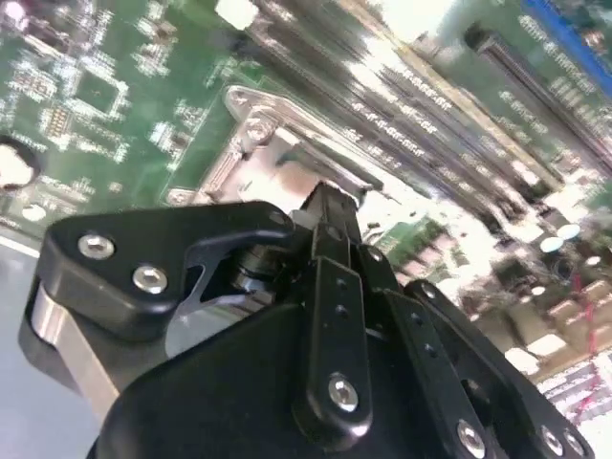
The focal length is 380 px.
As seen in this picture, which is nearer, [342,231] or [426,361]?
[426,361]

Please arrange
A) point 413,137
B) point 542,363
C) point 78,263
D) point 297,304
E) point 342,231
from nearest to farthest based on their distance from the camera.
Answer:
point 78,263 → point 297,304 → point 342,231 → point 413,137 → point 542,363

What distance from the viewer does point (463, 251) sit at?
19.9 centimetres

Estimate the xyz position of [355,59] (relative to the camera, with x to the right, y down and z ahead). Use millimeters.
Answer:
(19, -61, 138)

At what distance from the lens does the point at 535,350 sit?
206mm

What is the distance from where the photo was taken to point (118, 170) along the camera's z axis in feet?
0.549

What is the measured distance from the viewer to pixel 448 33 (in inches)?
5.33

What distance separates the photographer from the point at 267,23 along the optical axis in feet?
0.424

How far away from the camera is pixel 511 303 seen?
22.2cm

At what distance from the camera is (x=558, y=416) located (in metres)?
0.089

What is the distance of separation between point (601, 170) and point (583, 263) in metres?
0.055

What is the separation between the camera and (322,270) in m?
0.096

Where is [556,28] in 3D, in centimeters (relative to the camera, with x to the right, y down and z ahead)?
(8.7, -6.8, 12.9)

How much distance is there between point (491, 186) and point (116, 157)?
16.8 cm

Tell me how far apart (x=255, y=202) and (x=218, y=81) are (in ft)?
0.194

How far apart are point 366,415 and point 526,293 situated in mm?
179

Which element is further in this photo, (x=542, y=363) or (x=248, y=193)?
(x=542, y=363)

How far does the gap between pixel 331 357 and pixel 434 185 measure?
12.4cm

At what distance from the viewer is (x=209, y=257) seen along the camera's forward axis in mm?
95

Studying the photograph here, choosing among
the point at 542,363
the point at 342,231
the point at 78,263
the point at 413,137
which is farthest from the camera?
the point at 542,363

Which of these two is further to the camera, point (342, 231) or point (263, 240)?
point (342, 231)

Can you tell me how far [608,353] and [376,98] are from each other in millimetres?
175

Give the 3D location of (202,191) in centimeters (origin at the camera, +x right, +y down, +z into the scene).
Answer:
(-4.5, -1.6, 16.8)
